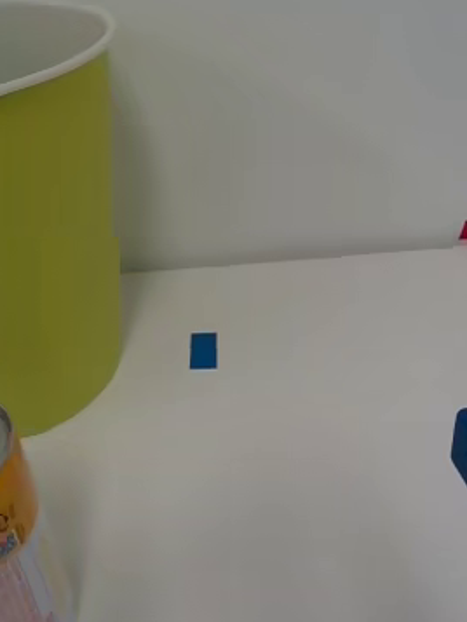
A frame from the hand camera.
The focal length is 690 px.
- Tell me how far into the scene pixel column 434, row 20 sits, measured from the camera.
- Looks like 46.0 cm.
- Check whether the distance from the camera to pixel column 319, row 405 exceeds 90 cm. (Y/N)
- N
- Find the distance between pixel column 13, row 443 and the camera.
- Its depth is about 25.9 cm.
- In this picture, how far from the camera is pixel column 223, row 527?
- Pixel column 223, row 527 sits about 38.0 cm away.
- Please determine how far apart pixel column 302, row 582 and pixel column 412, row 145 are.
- It comes to 32.7 cm.
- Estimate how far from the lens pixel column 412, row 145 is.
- About 52.1 cm.
